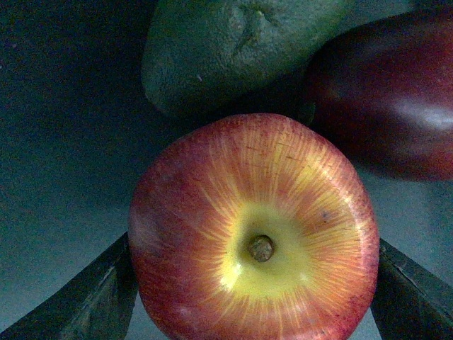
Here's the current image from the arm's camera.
A person stands across from the camera looking straight at it. To that person, is the dark green fruit at (233, 50) on the left or right side of the dark red elongated fruit at (386, 92)?
Answer: Right
If we keep only the pixel columns to the right of the dark green fruit at (233, 50)'s center, is the dark red elongated fruit at (386, 92)'s center kept?
Answer: Yes
